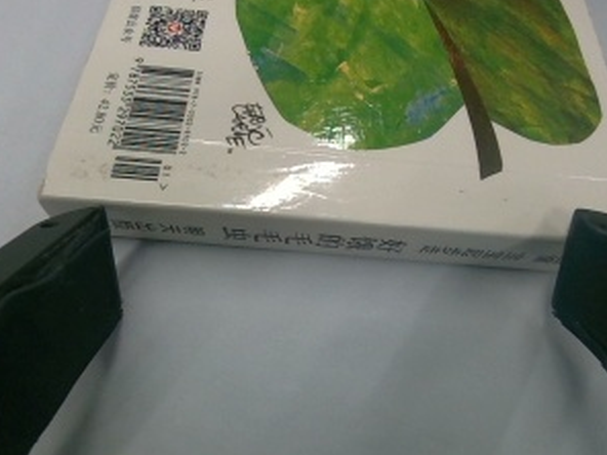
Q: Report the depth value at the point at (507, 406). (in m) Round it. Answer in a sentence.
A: In camera coordinates, the point at (507, 406) has a depth of 0.09 meters.
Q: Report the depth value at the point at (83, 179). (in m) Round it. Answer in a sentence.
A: In camera coordinates, the point at (83, 179) has a depth of 0.08 meters.
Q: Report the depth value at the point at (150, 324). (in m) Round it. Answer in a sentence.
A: In camera coordinates, the point at (150, 324) has a depth of 0.09 meters.
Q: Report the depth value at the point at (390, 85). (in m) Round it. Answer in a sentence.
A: In camera coordinates, the point at (390, 85) has a depth of 0.10 meters.
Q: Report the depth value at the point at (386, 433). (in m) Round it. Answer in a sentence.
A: In camera coordinates, the point at (386, 433) has a depth of 0.09 meters.
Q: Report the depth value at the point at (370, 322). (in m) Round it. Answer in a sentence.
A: In camera coordinates, the point at (370, 322) has a depth of 0.10 meters.
